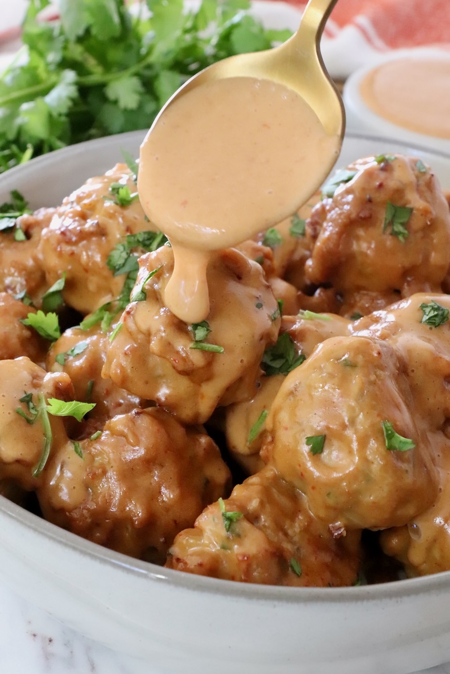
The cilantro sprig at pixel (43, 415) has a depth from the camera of 25.3 centimeters.
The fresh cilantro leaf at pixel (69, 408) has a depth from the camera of 25.5 centimeters.
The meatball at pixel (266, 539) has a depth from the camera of 23.7 centimeters.
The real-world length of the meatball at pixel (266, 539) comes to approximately 3.9 centimeters.
